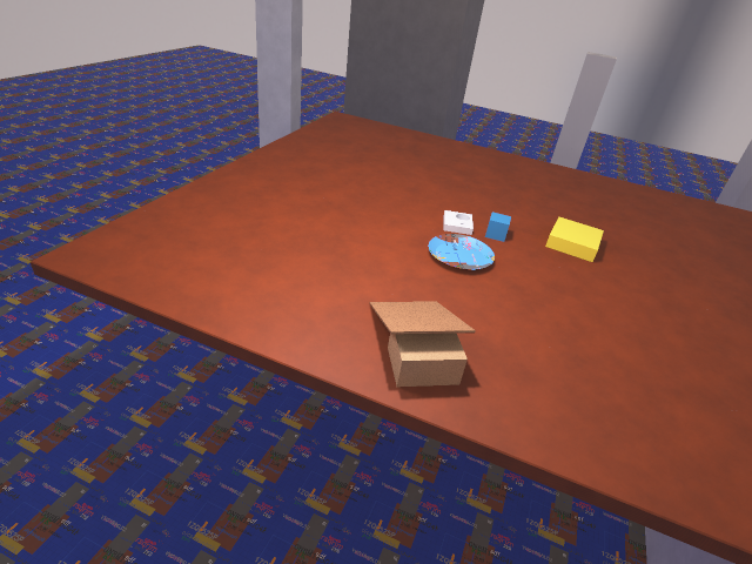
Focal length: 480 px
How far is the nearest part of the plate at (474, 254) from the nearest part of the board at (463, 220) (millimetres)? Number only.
33

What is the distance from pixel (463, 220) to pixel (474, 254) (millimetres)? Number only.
151

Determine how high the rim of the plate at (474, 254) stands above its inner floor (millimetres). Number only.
11

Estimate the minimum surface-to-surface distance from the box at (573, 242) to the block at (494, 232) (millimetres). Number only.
90

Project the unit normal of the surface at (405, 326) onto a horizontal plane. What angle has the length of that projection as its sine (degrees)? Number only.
24

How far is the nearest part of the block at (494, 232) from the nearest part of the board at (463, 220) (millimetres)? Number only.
30

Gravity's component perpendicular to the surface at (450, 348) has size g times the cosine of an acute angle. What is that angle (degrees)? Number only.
0

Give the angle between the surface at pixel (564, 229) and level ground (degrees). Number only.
0

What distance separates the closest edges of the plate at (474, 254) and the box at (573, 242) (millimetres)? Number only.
151

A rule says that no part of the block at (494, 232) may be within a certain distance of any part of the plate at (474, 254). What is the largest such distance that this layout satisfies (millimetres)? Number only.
49

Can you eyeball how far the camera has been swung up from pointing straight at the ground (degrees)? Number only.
55

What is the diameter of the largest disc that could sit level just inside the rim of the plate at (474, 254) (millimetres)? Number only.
135

